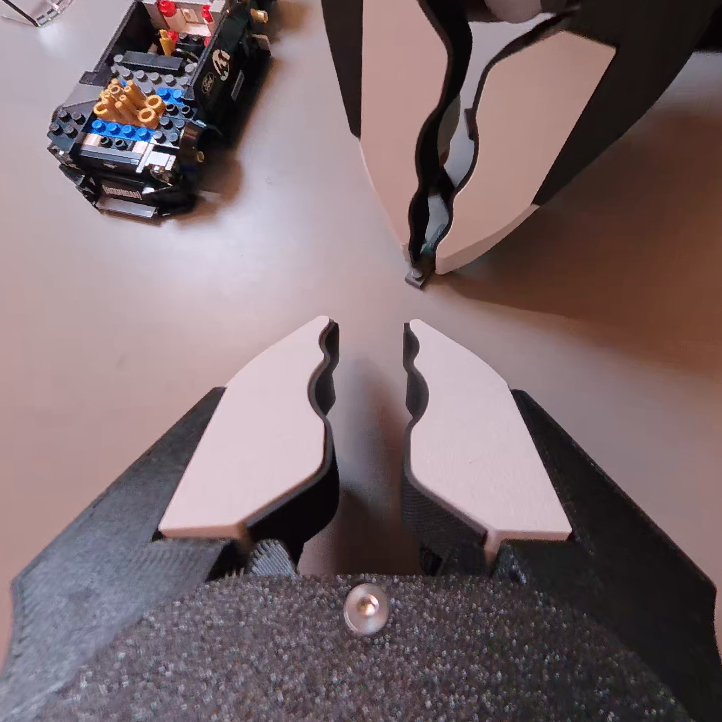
i need the depth for the surface at x=46, y=420
[cm] Tell me briefly. Approximately 17.1 centimetres.
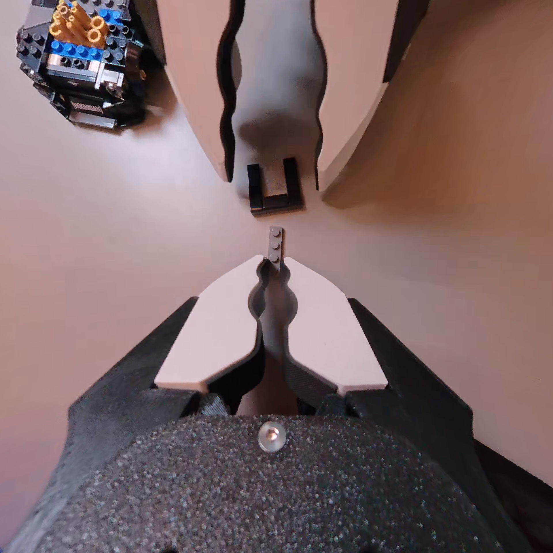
i need the depth for the surface at x=342, y=4
[cm] Tell me briefly. Approximately 7.5 centimetres.
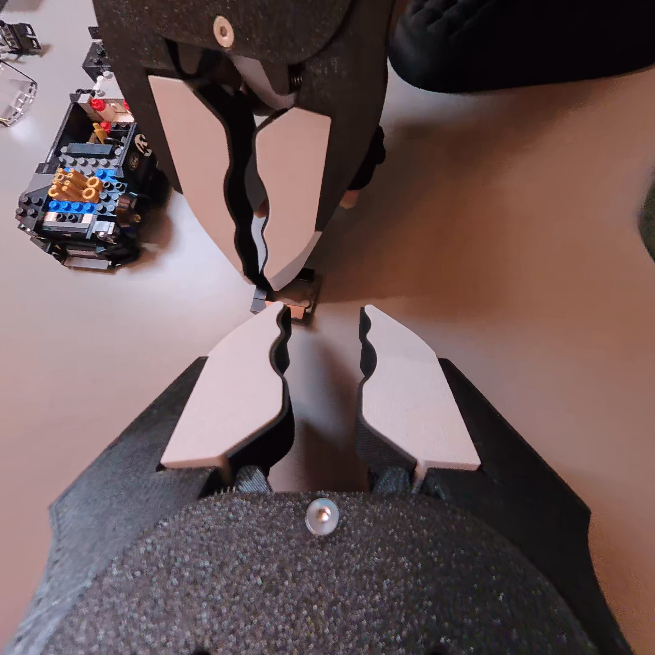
i need the depth for the surface at x=246, y=146
[cm] Tell me briefly. Approximately 11.3 centimetres.
